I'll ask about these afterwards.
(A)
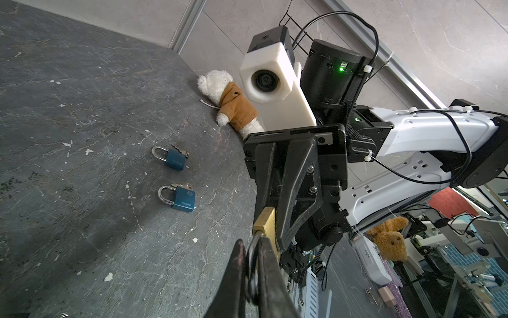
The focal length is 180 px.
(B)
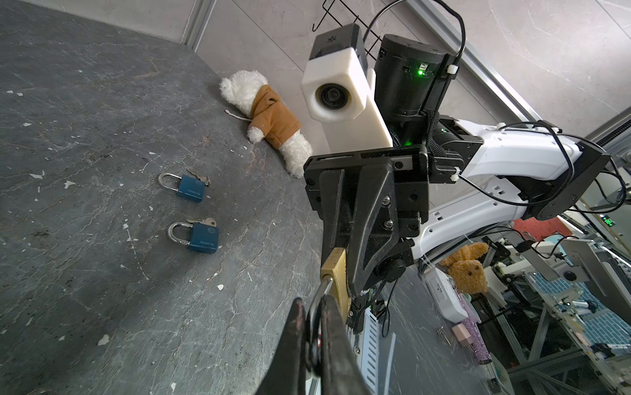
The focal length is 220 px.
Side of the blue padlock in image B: left.
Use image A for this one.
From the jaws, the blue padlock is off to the left as seen in the photo.
